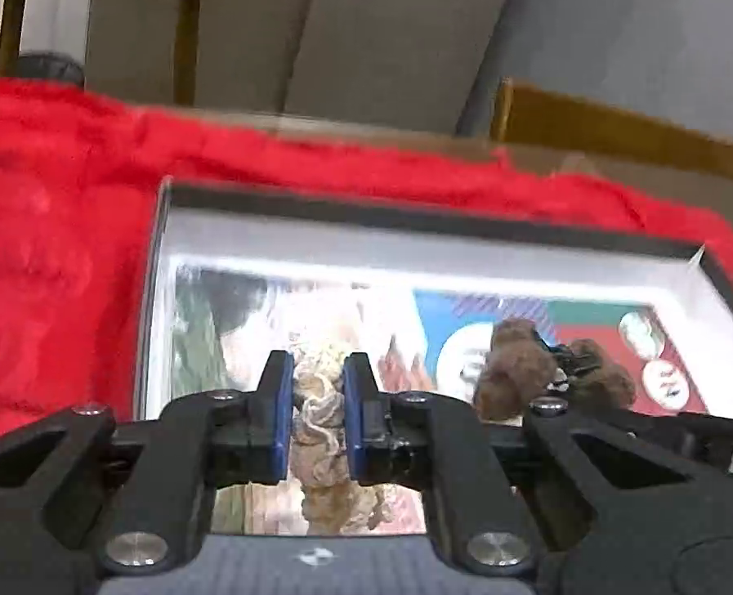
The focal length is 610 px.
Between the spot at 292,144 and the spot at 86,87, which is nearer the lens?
spot at 292,144

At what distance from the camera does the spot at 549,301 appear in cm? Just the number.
31.3

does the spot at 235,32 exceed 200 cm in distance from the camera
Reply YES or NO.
NO.

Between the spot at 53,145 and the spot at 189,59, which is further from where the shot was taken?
spot at 189,59

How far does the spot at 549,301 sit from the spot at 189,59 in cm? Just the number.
83.4

